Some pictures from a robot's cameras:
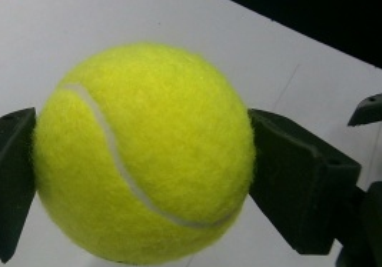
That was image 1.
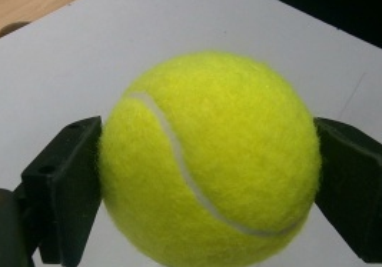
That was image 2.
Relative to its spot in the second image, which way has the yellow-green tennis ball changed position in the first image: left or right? Left
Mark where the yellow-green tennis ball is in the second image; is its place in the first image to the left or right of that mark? Left
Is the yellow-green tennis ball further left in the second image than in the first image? No
